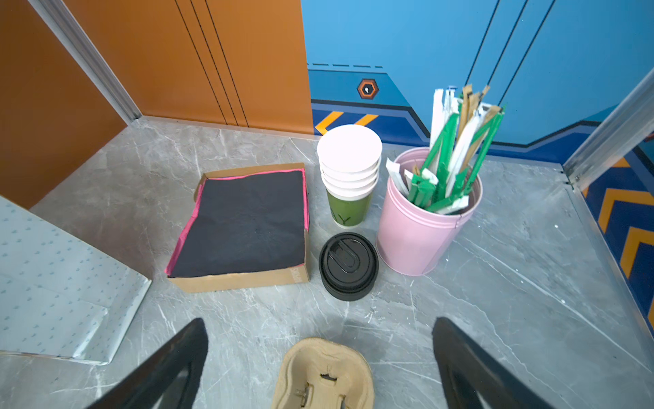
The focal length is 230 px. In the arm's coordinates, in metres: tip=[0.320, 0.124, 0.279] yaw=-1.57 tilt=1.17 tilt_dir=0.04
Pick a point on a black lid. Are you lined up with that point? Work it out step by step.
Black lid: pixel (348, 254)
Where the gripper would land if lowered vertically: (338, 383)
Gap right in the image ≈ 0.022 m
Gap up in the image ≈ 0.140 m
Image right, in the arm's axes = (cos(yaw), sin(yaw)) = (cos(-1.57), sin(-1.57)) = (0.001, -1.000)
Image up, in the arm's axes = (-sin(yaw), cos(yaw)) = (1.000, 0.001)
Move = gap right * image right + gap up * image up = 0.022 * (0.001, -1.000) + 0.140 * (1.000, 0.001) = (0.140, -0.022) m
Goal = tip + move = (0.320, 0.124) + (0.140, -0.022) = (0.460, 0.102) m
Length of the move = sqrt(0.140^2 + (-0.022)^2) = 0.142 m
Lined up (within 0.02 m)? 0.142 >= 0.02, so no
